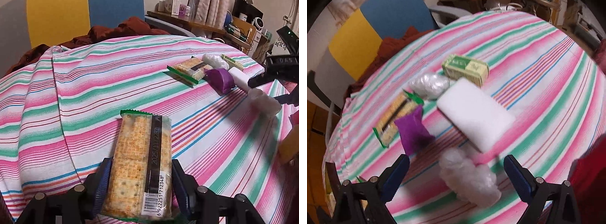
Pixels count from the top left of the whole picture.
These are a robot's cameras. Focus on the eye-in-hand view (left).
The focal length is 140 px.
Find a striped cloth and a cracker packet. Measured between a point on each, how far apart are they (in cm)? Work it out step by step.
Striped cloth: at (75, 102), depth ≈ 16.6 cm
Cracker packet: at (139, 166), depth ≈ 10.4 cm
Offset in the image plane ≈ 10.3 cm
Depth offset = 16.6 - 10.4 = 6.2 cm
Distance = √(offset in the image plane² + depth offset²) = √(10.3² + 6.2²) = 12.0 cm
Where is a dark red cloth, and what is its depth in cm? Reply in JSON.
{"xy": [121, 30], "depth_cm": 38.4}
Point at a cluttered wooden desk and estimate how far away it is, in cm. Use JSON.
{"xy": [199, 25], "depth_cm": 70.4}
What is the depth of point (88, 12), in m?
0.565
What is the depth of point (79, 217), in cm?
5.2
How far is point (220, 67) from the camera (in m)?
0.261
